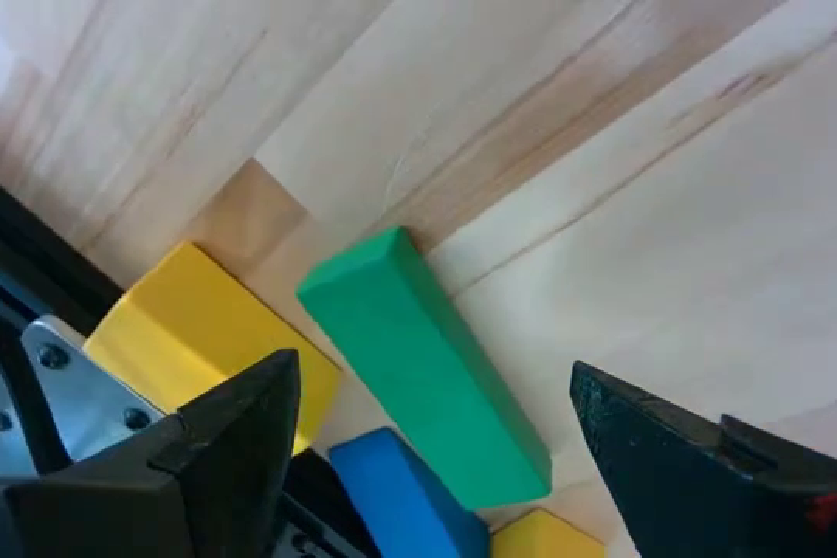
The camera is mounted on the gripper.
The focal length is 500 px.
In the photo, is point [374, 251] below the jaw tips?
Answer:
No
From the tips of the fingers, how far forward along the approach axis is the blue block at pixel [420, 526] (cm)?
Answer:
3.2cm
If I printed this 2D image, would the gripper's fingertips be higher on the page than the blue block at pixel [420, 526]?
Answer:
Yes
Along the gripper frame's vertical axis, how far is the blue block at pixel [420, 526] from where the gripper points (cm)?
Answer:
Down 7.7cm
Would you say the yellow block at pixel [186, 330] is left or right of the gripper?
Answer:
Left
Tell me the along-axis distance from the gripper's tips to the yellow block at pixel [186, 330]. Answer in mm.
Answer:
19mm
